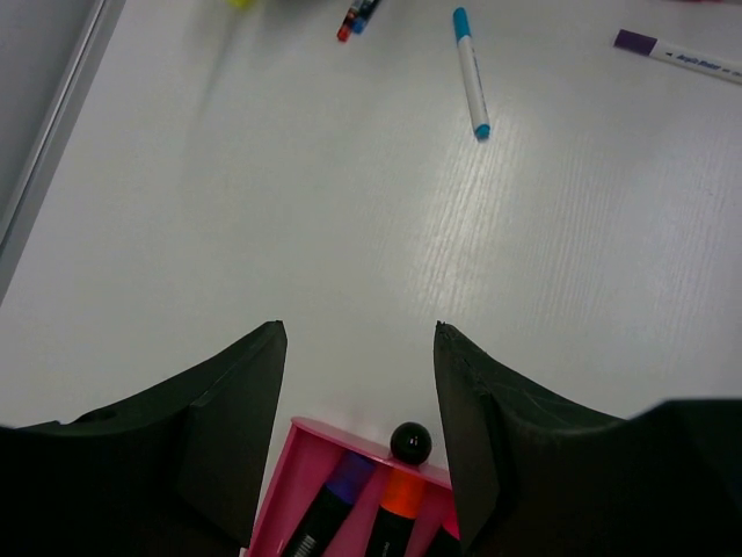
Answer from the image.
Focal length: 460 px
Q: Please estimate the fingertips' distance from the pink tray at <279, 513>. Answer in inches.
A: 10.1
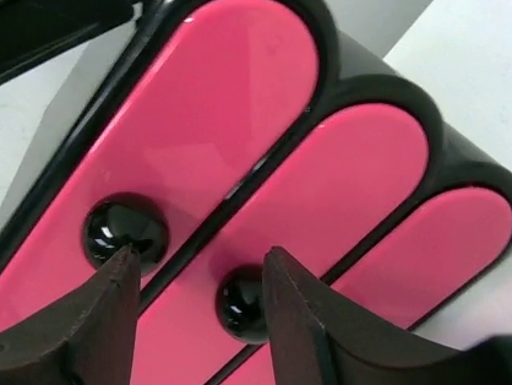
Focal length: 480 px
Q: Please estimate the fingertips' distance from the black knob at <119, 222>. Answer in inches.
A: 1.2
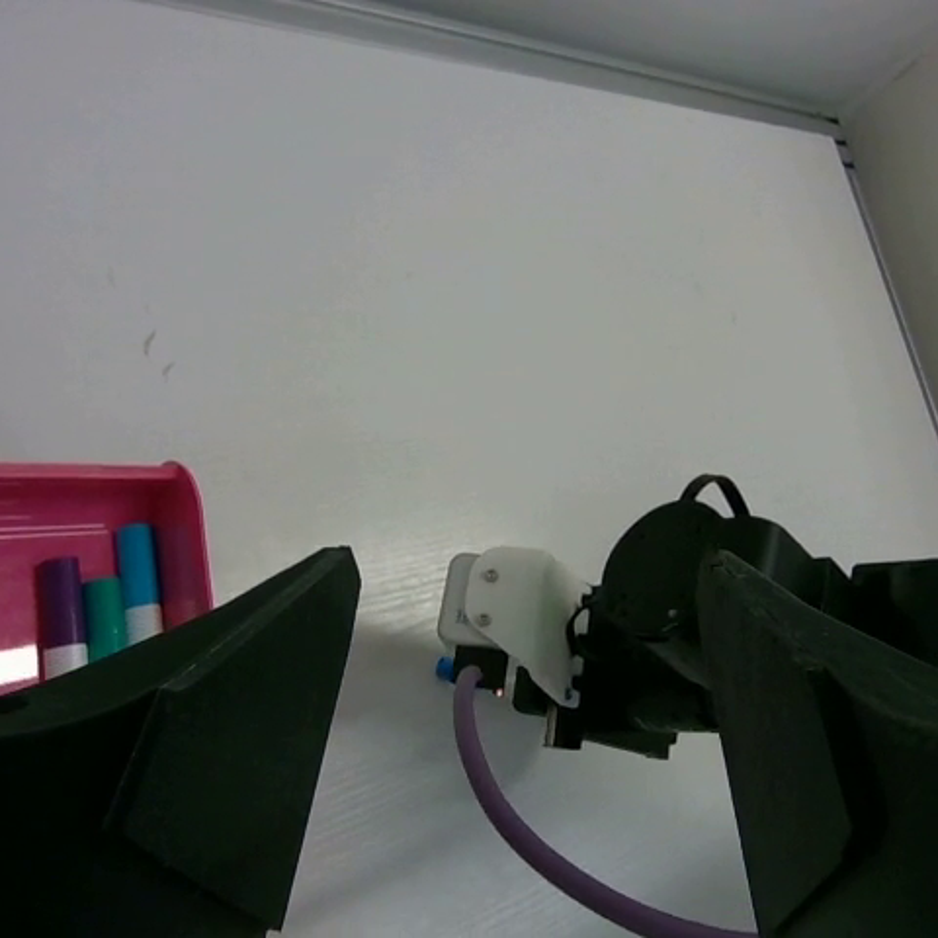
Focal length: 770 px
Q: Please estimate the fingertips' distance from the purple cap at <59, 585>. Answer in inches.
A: 7.6
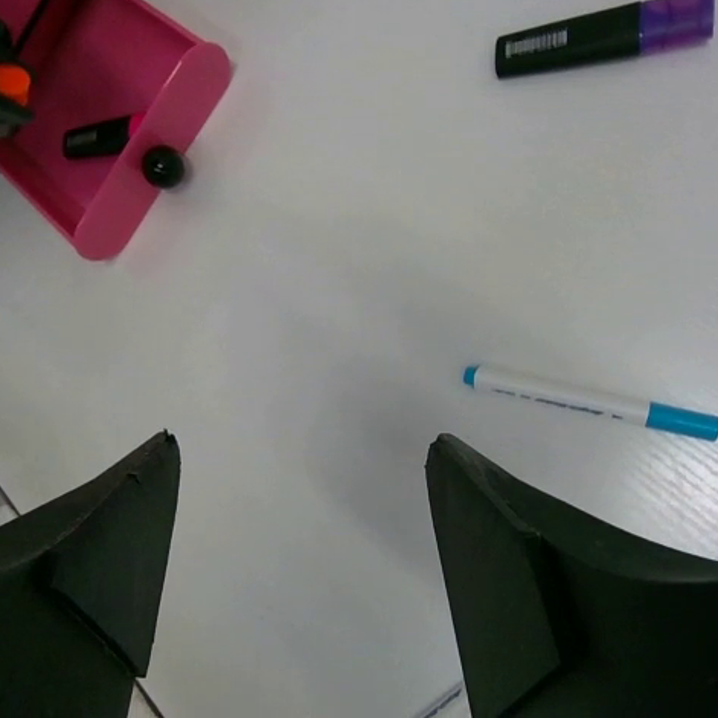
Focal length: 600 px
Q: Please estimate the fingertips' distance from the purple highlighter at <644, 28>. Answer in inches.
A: 11.6
